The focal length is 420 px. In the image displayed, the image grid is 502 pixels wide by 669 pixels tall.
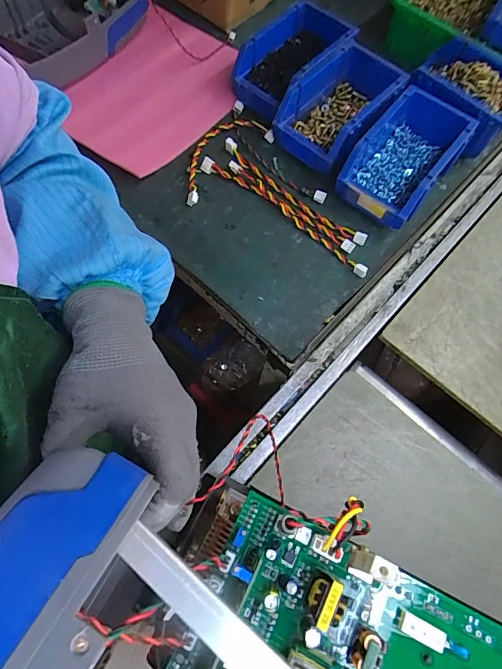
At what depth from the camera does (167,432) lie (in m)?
0.240

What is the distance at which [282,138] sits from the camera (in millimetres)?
577

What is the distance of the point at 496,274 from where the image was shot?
1.814 ft

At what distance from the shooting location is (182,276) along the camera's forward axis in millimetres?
525

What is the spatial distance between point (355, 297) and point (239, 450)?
9.01 inches

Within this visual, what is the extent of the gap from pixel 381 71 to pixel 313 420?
0.493 m

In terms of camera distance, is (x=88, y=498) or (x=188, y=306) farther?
(x=188, y=306)

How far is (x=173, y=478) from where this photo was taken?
236 millimetres

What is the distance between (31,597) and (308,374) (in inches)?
14.56

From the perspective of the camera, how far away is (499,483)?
459 millimetres

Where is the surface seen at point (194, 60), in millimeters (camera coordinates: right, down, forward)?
(-85, -413, 628)

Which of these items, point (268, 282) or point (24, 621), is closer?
point (24, 621)

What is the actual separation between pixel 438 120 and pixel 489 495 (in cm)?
47.3

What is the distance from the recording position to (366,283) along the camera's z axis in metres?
0.524

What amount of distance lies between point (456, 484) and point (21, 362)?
0.435m

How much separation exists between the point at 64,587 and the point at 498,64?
0.753m

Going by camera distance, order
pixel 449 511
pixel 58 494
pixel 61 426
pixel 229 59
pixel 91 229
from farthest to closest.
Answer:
pixel 229 59 > pixel 449 511 > pixel 91 229 > pixel 61 426 > pixel 58 494

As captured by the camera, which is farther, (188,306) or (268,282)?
(188,306)

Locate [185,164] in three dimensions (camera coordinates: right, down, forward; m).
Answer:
(-0.091, -0.236, 0.579)

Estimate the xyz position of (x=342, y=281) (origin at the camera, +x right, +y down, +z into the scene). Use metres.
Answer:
(0.114, -0.067, 0.522)

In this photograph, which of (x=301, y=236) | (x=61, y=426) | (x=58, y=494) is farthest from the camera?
(x=301, y=236)

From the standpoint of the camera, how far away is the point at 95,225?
278 millimetres

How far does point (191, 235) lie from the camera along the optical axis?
1.742 feet
